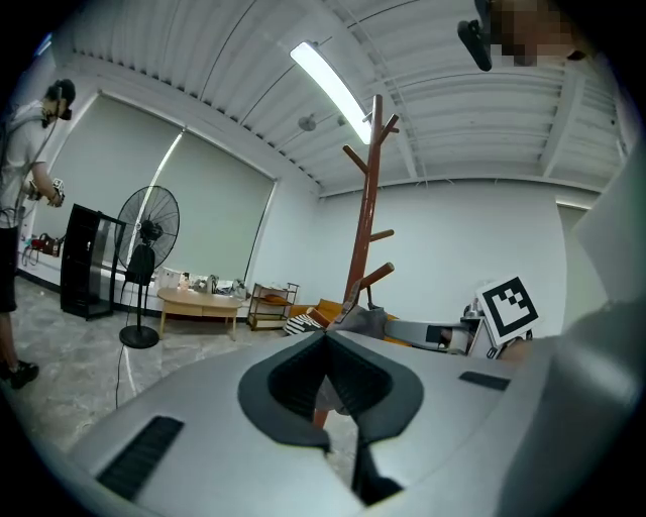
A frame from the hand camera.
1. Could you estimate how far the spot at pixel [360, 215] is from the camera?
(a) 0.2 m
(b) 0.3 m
(b)
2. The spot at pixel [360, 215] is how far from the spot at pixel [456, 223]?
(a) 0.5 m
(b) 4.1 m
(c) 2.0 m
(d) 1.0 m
(c)
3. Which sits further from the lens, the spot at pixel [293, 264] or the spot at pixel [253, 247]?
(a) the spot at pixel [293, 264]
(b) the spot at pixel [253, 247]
(a)
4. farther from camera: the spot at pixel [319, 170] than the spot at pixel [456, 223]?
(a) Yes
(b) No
(a)
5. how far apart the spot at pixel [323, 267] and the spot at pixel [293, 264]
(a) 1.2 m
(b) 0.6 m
(b)
